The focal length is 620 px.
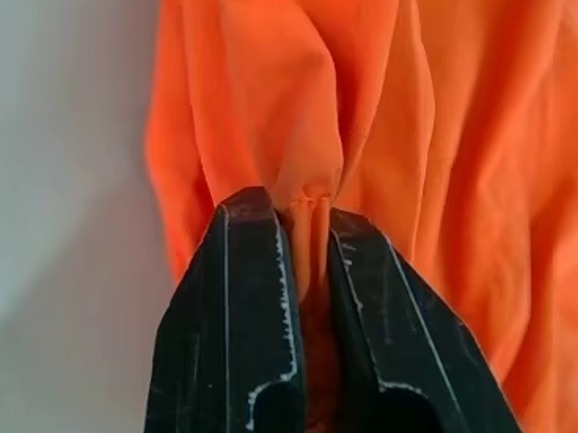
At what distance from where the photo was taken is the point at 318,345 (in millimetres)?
75

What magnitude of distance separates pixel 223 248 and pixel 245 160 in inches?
0.79

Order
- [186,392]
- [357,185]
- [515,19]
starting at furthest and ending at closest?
[515,19]
[357,185]
[186,392]

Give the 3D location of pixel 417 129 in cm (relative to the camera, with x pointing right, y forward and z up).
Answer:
(2.2, 10.6, 1.5)

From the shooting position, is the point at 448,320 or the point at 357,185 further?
the point at 357,185

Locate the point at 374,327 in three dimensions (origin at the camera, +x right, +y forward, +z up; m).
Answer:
(0.009, 0.067, -0.012)

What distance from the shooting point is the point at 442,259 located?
13.2 centimetres

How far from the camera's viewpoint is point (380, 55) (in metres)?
0.092

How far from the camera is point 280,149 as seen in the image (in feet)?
0.277

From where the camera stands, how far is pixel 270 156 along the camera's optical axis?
0.279ft

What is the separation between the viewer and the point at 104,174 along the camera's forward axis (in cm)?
11.4

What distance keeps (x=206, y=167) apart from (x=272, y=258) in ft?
0.095

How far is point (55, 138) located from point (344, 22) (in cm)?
5.6

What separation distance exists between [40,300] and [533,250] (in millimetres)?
114

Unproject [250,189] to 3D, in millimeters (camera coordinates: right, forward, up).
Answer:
(-5, 84, 4)

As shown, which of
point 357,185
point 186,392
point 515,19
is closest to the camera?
point 186,392

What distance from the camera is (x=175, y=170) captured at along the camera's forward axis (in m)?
0.115

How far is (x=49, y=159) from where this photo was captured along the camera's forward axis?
10.9 cm

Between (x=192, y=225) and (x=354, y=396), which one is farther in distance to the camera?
(x=192, y=225)

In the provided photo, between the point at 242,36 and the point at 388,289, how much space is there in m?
0.039

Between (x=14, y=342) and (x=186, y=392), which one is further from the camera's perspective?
(x=14, y=342)

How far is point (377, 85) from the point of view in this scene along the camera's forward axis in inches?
3.62

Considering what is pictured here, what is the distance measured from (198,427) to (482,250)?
90 millimetres
